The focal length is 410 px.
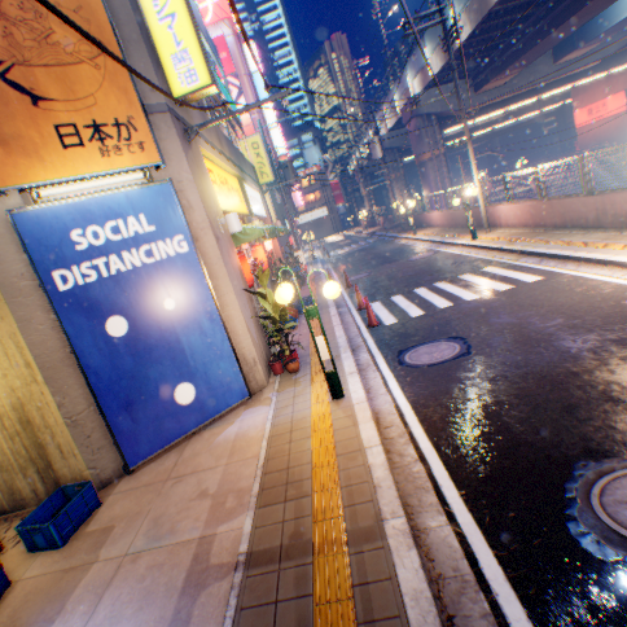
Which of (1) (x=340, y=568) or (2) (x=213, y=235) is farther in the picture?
(2) (x=213, y=235)

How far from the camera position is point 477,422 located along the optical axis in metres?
5.63

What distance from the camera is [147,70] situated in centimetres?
746

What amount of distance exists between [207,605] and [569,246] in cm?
1303

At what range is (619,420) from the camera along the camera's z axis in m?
4.91

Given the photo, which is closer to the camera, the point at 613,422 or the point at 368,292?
the point at 613,422

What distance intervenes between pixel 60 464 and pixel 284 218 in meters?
30.7

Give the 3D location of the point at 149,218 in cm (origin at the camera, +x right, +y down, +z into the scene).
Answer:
(-286, -164, 705)

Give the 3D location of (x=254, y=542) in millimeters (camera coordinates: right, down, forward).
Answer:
(-631, 2424, 4205)

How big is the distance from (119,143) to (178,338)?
3.41m

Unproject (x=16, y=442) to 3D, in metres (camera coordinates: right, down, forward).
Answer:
(-4.78, 2.07, 6.13)

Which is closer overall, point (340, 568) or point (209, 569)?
point (340, 568)

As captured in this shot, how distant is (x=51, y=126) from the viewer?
241 inches

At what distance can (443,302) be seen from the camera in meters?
11.8

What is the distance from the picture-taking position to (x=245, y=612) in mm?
3387

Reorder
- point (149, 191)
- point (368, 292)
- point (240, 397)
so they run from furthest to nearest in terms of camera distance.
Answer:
point (368, 292) → point (240, 397) → point (149, 191)

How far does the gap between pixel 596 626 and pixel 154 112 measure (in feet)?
28.9

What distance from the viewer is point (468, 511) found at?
4.16 metres

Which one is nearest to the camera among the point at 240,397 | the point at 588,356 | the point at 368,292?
the point at 588,356

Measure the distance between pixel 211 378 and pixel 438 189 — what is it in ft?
100.0

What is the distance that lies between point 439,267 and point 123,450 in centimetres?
1369

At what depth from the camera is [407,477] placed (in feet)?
16.1

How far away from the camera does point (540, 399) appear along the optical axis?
227 inches
